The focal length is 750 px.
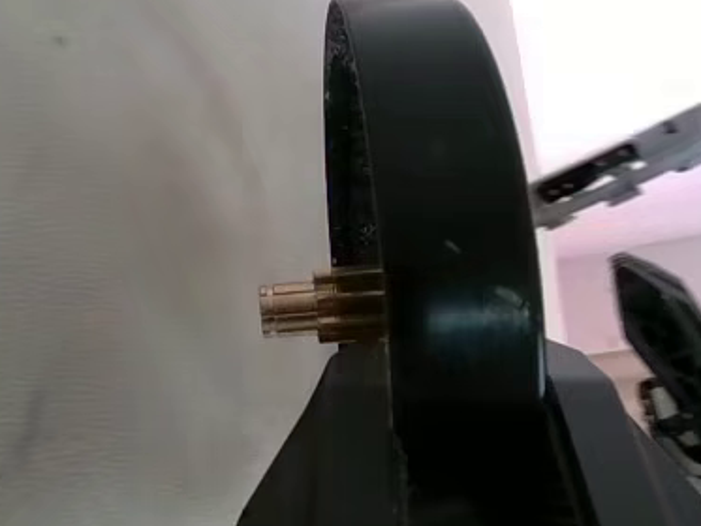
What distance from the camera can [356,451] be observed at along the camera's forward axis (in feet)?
0.211

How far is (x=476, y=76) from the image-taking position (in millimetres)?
75

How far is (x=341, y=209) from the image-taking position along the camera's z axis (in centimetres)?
14.7

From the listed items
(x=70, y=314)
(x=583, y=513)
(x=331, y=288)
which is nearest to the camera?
(x=583, y=513)

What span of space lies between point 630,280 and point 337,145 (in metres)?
0.176

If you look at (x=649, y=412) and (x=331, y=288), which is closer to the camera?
(x=331, y=288)

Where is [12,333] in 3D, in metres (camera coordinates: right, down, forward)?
(-0.051, 0.011, 0.112)

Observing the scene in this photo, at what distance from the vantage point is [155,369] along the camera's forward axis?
140 millimetres

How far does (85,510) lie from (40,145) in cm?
6.0

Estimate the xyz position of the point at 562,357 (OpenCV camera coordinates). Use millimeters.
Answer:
(23, 11, 81)

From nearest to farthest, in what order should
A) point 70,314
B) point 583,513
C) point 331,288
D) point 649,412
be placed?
1. point 583,513
2. point 331,288
3. point 70,314
4. point 649,412

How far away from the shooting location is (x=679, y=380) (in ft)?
0.947

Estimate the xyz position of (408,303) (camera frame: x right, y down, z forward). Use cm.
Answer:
(0.5, 0.4, 6.6)

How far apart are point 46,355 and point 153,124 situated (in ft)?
0.193

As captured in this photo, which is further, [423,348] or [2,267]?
[2,267]

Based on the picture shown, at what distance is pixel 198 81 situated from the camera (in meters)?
0.176

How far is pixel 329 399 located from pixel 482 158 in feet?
0.089

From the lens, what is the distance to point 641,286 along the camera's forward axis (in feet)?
0.904

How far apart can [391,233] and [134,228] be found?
0.088 meters

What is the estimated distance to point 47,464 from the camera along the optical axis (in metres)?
0.113

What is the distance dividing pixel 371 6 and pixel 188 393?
0.091 metres

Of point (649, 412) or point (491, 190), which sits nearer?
point (491, 190)

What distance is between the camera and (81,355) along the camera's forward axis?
12.4 centimetres
